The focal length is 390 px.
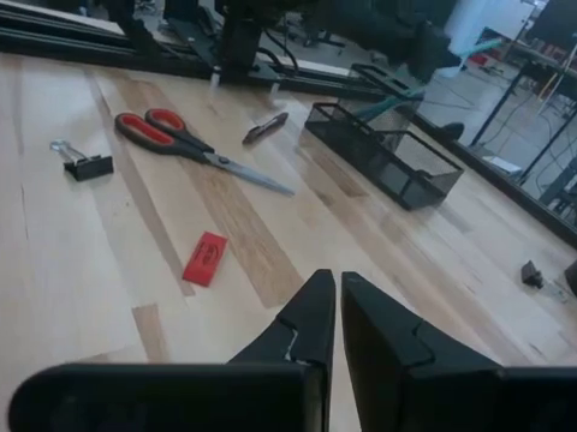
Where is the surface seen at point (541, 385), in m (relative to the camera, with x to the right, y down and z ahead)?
(0.023, 0.015, 0.034)

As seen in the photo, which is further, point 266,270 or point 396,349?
point 266,270

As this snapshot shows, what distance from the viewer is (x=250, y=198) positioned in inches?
15.17

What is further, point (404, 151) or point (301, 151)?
point (404, 151)

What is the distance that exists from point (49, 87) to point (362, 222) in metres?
0.363

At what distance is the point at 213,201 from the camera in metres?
0.362

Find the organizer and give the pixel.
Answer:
(386, 149)

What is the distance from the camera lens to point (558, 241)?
0.571 meters

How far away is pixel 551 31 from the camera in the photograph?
2797mm

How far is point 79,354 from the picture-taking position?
215 millimetres

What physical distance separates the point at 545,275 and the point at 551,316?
0.278 ft

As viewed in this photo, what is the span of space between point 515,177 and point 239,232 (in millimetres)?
3426

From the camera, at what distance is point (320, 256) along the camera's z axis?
353mm

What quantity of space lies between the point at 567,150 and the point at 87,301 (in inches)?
142.95

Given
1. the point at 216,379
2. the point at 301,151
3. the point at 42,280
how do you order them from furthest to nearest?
the point at 301,151 → the point at 42,280 → the point at 216,379

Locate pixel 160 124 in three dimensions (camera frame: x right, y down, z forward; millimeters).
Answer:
(-134, -96, 413)

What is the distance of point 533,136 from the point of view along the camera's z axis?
3192mm

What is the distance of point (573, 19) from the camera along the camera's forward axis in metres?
2.678
